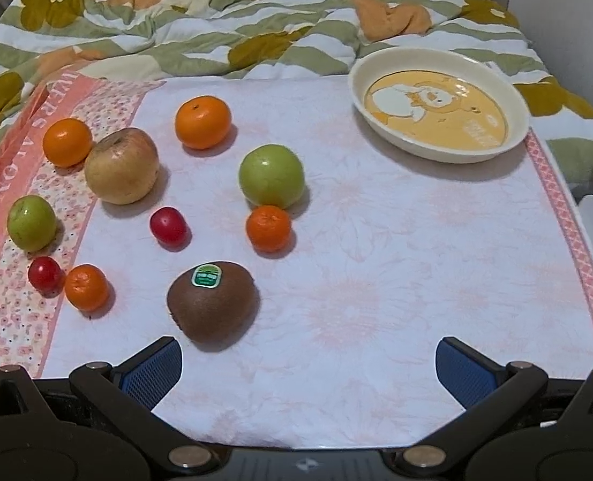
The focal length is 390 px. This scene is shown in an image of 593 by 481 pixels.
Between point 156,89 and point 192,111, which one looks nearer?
point 192,111

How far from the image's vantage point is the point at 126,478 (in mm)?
48

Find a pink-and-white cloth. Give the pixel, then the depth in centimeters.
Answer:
[381, 265], 31.0 centimeters

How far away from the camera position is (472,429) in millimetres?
62

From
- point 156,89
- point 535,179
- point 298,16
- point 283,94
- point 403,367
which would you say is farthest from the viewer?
point 298,16

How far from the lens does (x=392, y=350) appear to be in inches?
10.60

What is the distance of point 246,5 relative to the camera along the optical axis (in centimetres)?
100.4

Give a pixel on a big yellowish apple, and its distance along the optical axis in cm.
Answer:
[122, 165], 31.9 cm

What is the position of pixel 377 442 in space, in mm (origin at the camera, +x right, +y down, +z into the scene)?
(52, 130, 231)

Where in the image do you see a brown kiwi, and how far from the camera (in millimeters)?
(212,301), 259 millimeters

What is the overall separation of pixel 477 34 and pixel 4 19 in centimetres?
139.6

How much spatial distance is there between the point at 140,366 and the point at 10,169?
0.46 m

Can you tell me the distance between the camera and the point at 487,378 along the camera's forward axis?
0.10m

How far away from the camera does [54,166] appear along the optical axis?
0.41 m

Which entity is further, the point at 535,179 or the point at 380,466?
the point at 535,179

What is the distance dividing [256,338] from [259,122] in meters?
0.24

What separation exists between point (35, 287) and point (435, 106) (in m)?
0.45

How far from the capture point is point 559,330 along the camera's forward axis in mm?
263

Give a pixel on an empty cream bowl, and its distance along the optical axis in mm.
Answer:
(440,105), 416 mm

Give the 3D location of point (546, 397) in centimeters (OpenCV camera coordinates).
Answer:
(5.8, 3.7, 7.5)

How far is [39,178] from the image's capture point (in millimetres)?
395
